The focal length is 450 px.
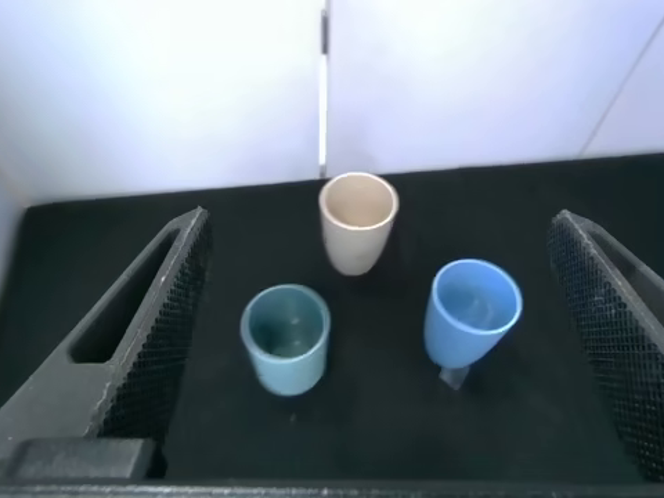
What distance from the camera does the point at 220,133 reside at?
0.540 meters

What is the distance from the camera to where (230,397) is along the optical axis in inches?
17.25

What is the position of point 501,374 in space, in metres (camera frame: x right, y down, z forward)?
(0.172, 0.127, 0.451)

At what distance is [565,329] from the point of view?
48.0cm

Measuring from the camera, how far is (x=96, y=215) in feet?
1.902

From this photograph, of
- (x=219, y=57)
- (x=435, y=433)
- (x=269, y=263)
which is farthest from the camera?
(x=269, y=263)

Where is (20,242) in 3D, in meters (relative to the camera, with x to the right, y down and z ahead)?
(-0.388, -0.008, 0.557)

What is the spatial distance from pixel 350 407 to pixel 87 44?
441 mm

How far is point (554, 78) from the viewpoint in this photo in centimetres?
52.7

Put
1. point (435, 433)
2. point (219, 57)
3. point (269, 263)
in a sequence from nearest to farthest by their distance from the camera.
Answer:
point (435, 433), point (219, 57), point (269, 263)

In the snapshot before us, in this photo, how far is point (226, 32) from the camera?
0.446m

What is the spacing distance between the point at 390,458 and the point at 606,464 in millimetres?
197

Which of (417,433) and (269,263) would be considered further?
(269,263)

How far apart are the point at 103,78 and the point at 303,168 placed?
251mm

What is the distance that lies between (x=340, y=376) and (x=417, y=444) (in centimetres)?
9.5

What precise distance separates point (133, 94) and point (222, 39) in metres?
0.120

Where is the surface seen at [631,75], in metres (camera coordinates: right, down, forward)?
(0.366, -0.212, 0.535)

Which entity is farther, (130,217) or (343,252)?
(130,217)

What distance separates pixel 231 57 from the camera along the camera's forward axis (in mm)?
468

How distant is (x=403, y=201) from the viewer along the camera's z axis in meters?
0.588

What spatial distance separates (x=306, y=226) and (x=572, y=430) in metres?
0.359

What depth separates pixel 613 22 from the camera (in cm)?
48.0
